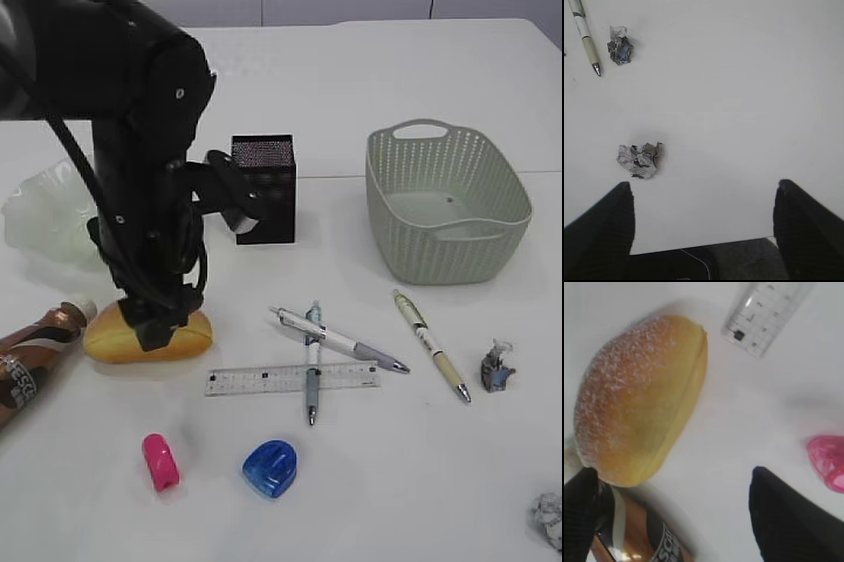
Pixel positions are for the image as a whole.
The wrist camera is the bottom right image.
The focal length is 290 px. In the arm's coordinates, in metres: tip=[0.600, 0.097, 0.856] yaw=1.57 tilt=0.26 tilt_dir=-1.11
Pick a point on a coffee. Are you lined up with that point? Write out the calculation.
Coffee: pixel (639, 533)
Where the gripper would land: (702, 401)
Gap right in the picture ≈ -0.035 m
Gap up in the picture ≈ -0.092 m
Picture right, in the arm's axes = (cos(yaw), sin(yaw)) = (cos(1.57), sin(1.57)) = (0.001, 1.000)
Picture up, in the arm's axes = (-sin(yaw), cos(yaw)) = (-1.000, 0.001)
Move = gap right × picture right + gap up × picture up = -0.035 × (0.001, 1.000) + (-0.092) × (-1.000, 0.001) = (0.092, -0.035) m
Target = tip + move = (0.600, 0.097) + (0.092, -0.035) = (0.692, 0.062) m
Distance to move = √(0.092² + (-0.035)²) = 0.098 m
Lined up (within 0.02 m)? 0.098 ≥ 0.02, so no
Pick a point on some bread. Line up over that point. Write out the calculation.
Bread: pixel (639, 399)
Where the gripper would land: (702, 401)
Gap right in the picture ≈ -0.024 m
Gap up in the picture ≈ 0.026 m
Picture right, in the arm's axes = (cos(yaw), sin(yaw)) = (cos(1.57), sin(1.57)) = (0.001, 1.000)
Picture up, in the arm's axes = (-sin(yaw), cos(yaw)) = (-1.000, 0.001)
Move = gap right × picture right + gap up × picture up = -0.024 × (0.001, 1.000) + 0.026 × (-1.000, 0.001) = (-0.026, -0.024) m
Target = tip + move = (0.600, 0.097) + (-0.026, -0.024) = (0.574, 0.073) m
Distance to move = √((-0.026)² + (-0.024)²) = 0.035 m
Lined up already (within 0.02 m)? 0.035 ≥ 0.02, so no
